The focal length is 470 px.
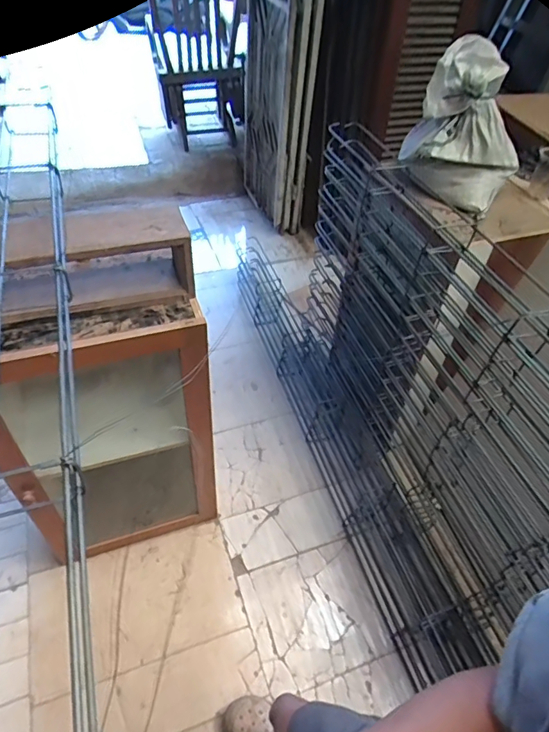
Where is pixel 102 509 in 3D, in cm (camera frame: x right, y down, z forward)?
(-57.2, 48.0, 156.8)

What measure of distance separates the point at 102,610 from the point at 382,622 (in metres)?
0.849

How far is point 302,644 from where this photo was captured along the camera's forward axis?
140.5 centimetres

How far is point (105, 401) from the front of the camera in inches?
50.79

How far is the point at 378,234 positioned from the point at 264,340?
102.6cm

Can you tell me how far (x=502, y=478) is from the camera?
1.133 m

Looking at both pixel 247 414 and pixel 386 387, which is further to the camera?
pixel 247 414

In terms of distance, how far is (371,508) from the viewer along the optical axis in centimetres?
156.1

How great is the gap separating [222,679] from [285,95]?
2543mm

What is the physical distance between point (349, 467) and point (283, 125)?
6.204 feet

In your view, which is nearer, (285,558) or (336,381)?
(285,558)

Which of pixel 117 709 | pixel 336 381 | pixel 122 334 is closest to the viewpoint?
pixel 122 334

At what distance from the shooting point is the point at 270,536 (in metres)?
1.622

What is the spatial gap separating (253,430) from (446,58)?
1.381 meters

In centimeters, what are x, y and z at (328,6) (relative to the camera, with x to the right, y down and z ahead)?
(25.1, -169.1, 220.9)

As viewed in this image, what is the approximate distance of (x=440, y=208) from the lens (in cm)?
128.2

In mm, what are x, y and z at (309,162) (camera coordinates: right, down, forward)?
(197, -1146, 2648)

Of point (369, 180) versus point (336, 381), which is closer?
point (369, 180)

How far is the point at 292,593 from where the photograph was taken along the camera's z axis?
4.887ft

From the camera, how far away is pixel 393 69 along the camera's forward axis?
207.9cm

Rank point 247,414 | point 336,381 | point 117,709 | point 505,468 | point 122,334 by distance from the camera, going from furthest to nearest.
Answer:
point 247,414, point 336,381, point 117,709, point 505,468, point 122,334

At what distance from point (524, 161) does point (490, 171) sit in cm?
30.6

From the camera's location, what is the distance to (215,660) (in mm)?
1366
